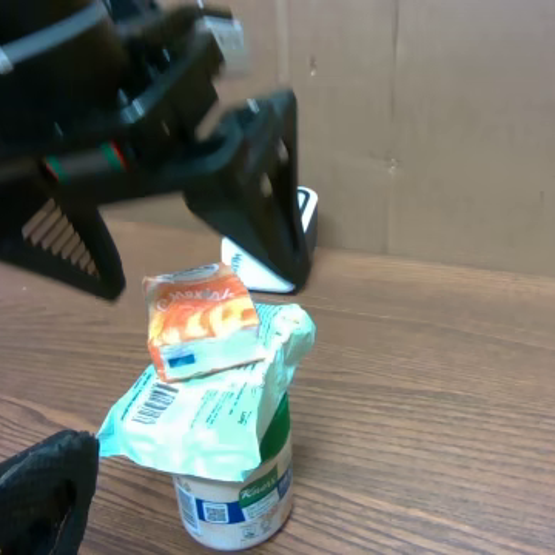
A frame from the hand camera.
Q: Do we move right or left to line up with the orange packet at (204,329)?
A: Left
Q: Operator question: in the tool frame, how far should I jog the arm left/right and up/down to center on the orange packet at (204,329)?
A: Left 65 mm, down 52 mm
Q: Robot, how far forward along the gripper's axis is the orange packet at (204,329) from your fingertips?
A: 136 mm
